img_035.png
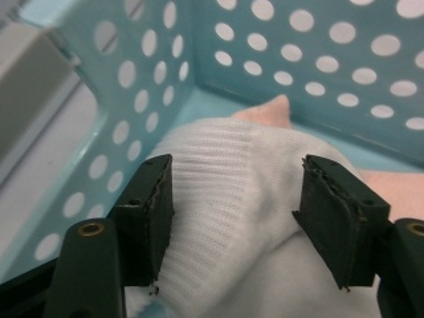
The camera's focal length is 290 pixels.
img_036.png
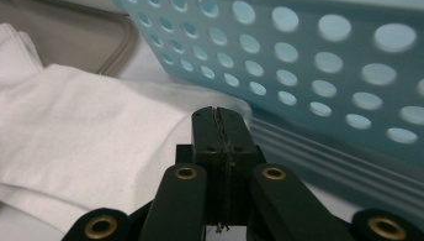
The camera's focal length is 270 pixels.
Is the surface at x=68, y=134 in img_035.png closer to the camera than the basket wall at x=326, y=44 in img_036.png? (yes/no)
no
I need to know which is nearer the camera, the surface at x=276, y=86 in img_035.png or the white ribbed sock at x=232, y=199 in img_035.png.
the white ribbed sock at x=232, y=199 in img_035.png
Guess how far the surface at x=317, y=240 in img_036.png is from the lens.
5.2 centimeters
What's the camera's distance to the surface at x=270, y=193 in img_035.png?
8.8 centimeters
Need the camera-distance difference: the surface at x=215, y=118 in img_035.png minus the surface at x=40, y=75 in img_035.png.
2.3 centimeters
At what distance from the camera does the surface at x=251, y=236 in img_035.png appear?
8.1 centimeters
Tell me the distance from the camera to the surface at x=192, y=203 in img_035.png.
8.5 centimeters
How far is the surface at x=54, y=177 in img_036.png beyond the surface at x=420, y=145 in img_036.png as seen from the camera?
4.5 centimeters
